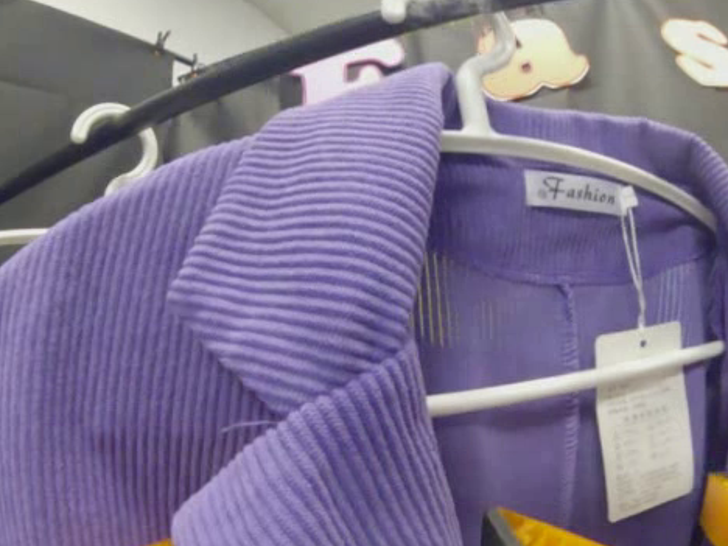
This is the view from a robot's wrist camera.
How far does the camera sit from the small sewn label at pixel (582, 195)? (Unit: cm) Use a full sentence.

The distance from the camera to the small sewn label at pixel (582, 195) is 18.1 centimetres.

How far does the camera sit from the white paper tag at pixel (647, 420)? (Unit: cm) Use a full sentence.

The distance from the camera to the white paper tag at pixel (647, 420) is 18.1 centimetres.

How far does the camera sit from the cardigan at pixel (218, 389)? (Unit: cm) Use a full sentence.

The distance from the camera to the cardigan at pixel (218, 389) is 12.2 centimetres.

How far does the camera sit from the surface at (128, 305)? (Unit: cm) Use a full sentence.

The distance from the camera to the surface at (128, 305) is 12.6 centimetres.

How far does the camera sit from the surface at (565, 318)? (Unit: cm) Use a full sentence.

The distance from the camera to the surface at (565, 318) is 18.3 centimetres.

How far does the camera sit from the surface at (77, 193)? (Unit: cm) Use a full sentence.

The distance from the camera to the surface at (77, 193) is 93.4 centimetres.

